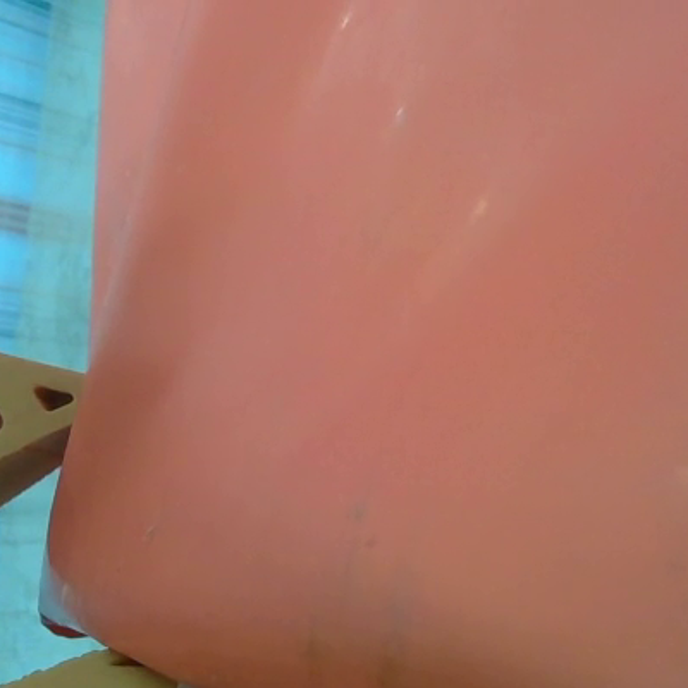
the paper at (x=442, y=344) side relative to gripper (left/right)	Right.
